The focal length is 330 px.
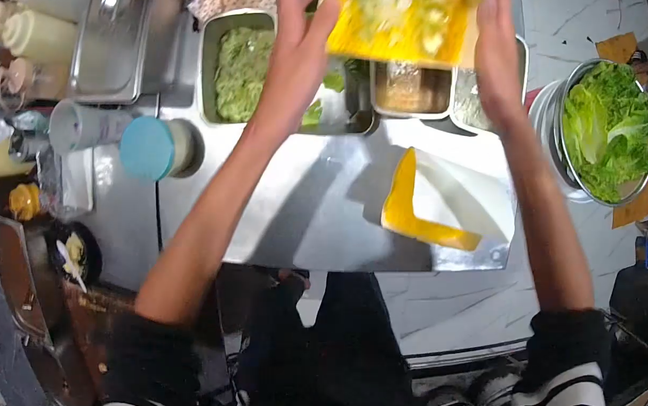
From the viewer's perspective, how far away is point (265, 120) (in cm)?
25.2

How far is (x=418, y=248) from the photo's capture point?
2.007 feet

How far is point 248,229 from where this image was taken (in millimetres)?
607

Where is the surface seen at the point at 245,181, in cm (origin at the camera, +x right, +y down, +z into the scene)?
(-6.7, -1.7, 27.2)

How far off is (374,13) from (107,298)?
2.504ft

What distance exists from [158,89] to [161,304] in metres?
0.434

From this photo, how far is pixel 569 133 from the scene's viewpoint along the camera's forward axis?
1.500 feet

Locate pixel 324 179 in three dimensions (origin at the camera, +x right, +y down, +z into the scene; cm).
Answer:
(0.1, -4.1, 56.4)

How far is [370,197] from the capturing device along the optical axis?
0.570 m

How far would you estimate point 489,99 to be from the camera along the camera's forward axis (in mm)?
272

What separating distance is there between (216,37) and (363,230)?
0.422 metres

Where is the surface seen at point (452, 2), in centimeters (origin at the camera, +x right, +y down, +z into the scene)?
(13.9, -21.2, 28.4)

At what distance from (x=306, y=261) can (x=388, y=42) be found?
405 mm

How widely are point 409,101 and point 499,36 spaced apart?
278 mm

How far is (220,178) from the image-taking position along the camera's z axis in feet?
0.879

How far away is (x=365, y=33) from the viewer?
29.9cm

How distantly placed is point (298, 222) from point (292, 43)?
379 mm

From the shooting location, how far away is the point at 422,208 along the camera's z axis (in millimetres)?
400
